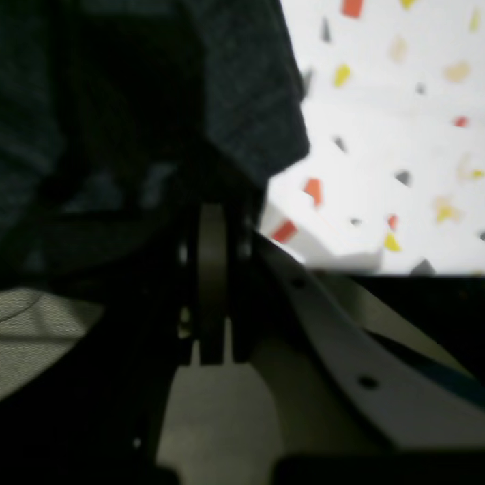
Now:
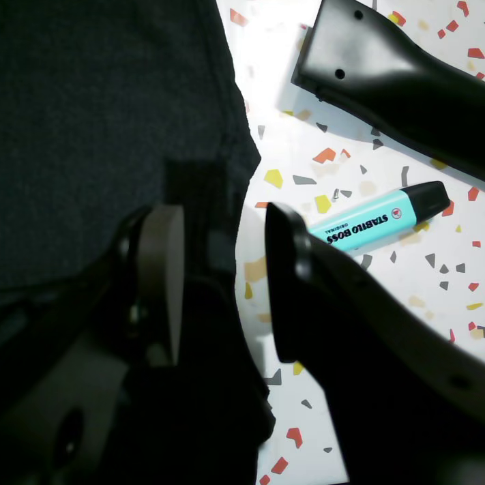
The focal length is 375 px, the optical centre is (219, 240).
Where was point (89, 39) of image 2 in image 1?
out of view
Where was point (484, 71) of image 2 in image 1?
out of view
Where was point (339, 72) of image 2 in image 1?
out of view
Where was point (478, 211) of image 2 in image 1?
out of view
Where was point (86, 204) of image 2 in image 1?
out of view
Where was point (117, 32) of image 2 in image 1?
out of view
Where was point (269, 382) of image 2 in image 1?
[300, 83]
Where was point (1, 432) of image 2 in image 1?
on the gripper
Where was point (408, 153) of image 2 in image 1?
out of view
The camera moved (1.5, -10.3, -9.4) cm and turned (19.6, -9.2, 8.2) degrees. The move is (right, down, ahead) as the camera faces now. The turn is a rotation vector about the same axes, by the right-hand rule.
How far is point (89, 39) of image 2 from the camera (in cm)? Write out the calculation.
Match in image 1: out of view, so can't triangulate
Depth by eye ≈ 22.5 cm
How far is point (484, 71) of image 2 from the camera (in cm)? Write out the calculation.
Match in image 1: out of view, so can't triangulate
Depth by eye ≈ 30.0 cm
